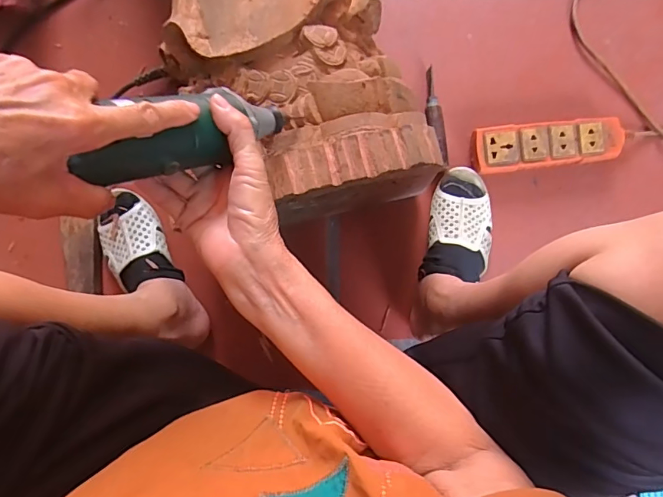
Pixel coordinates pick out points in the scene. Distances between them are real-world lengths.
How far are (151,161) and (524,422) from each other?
29.4 centimetres

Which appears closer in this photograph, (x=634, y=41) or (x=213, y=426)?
(x=213, y=426)

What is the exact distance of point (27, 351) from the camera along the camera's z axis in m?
0.319

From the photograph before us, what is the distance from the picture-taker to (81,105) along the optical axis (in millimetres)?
241

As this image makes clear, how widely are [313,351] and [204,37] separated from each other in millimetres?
338

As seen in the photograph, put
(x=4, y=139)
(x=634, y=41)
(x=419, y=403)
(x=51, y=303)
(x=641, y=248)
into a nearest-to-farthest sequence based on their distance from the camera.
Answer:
(x=4, y=139)
(x=641, y=248)
(x=419, y=403)
(x=51, y=303)
(x=634, y=41)

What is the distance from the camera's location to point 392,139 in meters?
0.422

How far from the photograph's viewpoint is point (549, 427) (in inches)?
10.55

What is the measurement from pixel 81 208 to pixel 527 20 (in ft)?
2.100

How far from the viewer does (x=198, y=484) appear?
0.963ft

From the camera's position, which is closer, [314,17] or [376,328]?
[314,17]

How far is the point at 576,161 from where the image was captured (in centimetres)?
60.2

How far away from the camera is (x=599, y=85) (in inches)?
24.66

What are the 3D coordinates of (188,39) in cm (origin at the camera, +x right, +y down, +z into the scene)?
(-14.2, -21.0, 45.8)

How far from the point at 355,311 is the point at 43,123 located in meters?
0.488

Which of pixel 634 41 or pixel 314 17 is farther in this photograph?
pixel 634 41

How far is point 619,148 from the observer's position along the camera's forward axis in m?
0.600

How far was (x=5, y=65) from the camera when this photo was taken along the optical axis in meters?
0.231

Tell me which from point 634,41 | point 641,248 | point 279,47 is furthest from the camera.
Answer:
point 634,41

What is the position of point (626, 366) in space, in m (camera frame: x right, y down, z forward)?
(0.153, 0.061, 0.228)

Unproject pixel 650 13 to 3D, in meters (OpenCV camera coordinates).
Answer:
(0.461, -0.339, 0.631)

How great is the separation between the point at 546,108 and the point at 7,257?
80.6 centimetres

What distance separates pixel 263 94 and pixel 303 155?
3.15 inches
